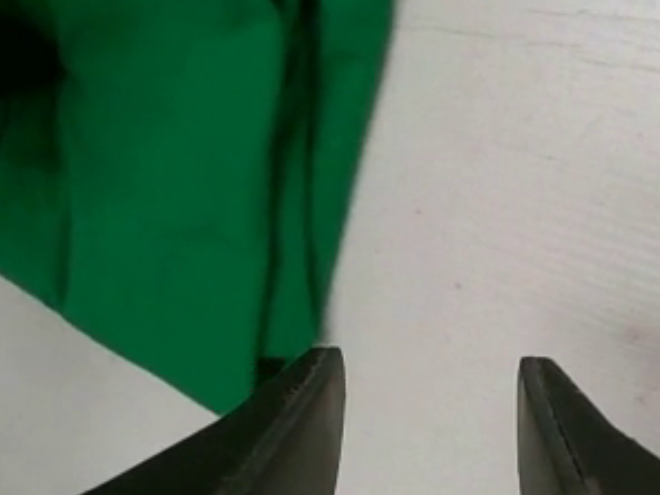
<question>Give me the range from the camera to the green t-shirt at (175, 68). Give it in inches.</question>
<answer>14 in, roughly.</answer>
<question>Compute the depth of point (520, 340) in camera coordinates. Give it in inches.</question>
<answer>The depth is 12 in.</answer>
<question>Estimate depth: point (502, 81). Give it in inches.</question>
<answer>Its depth is about 11 in.</answer>
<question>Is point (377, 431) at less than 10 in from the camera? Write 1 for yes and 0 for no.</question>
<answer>0</answer>
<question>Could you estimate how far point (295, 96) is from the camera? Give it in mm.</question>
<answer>Looks like 330 mm.</answer>
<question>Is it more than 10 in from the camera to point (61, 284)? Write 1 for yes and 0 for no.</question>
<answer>1</answer>
